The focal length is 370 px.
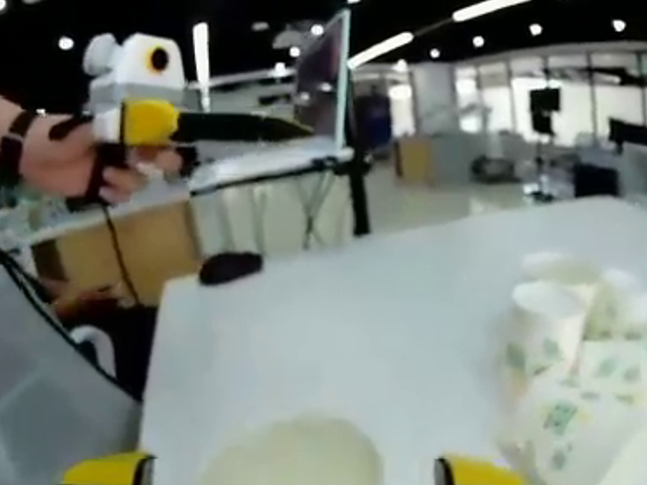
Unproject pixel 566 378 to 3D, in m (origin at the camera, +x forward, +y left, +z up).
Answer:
(0.174, -0.147, -0.073)

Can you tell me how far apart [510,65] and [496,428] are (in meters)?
5.859

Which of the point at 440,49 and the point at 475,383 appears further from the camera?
the point at 440,49

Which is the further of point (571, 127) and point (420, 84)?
point (420, 84)

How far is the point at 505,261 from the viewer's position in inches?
19.25

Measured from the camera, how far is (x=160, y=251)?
70.72 inches

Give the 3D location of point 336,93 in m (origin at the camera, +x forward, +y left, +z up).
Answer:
(0.557, -0.024, 0.240)

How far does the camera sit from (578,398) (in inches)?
5.98

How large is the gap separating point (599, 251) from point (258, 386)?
572 millimetres

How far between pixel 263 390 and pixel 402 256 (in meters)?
0.330

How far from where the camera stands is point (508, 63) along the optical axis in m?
4.563

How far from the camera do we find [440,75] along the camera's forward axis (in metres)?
5.089

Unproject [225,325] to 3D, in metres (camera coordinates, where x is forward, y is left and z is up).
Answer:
(0.396, 0.110, -0.093)

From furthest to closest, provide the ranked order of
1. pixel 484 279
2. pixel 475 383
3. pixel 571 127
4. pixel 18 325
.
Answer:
pixel 571 127
pixel 484 279
pixel 475 383
pixel 18 325

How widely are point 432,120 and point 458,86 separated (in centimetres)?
71.7

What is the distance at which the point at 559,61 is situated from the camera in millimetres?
4124

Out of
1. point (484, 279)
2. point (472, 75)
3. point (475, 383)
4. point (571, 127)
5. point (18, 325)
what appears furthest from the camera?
point (472, 75)

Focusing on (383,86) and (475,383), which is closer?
(475,383)

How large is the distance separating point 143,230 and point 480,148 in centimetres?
489.4

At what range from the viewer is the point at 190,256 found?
184.6 centimetres

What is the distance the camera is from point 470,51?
15.699 ft

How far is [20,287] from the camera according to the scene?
0.705 feet

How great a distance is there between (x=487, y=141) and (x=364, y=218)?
5106 millimetres
